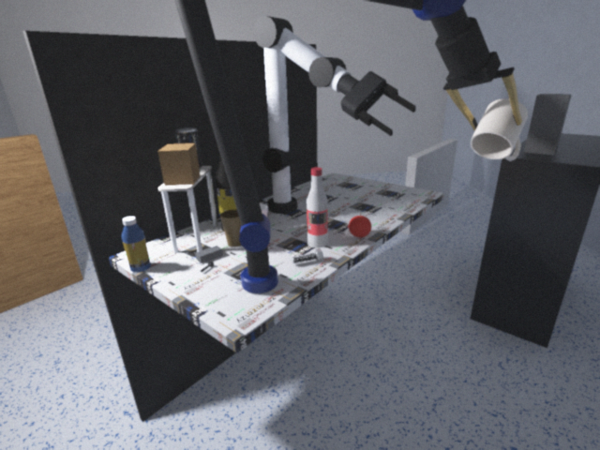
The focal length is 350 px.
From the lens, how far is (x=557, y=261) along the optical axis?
5.053 feet

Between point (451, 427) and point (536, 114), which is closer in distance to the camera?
point (451, 427)

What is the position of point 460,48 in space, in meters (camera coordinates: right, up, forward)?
(0.284, 0.312, 0.626)

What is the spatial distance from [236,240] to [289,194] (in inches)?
13.14

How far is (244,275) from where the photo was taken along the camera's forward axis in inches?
33.58

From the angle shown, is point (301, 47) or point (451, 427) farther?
point (451, 427)

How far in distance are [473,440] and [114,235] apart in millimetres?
1444

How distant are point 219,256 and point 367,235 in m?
0.457

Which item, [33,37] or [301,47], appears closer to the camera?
[33,37]

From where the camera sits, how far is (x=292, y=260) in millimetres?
952

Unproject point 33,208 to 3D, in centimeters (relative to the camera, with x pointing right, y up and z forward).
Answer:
(-156.0, 9.6, 207.1)

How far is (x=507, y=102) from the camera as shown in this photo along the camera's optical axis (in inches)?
29.43

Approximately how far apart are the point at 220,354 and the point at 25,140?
161.1 cm

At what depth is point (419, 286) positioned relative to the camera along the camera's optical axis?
2199mm

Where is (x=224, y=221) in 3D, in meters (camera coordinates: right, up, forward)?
(-0.220, 0.010, 1.031)

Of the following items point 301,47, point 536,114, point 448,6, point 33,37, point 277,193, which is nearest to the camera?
point 448,6

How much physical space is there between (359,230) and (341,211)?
25.4 cm

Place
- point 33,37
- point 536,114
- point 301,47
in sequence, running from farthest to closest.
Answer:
point 536,114
point 301,47
point 33,37

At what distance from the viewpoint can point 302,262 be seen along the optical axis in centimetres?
96.0

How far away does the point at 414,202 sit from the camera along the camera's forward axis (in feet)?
4.488

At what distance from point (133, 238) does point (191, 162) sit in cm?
24.9

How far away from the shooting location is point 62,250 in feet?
7.359

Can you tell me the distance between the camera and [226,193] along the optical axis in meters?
1.109
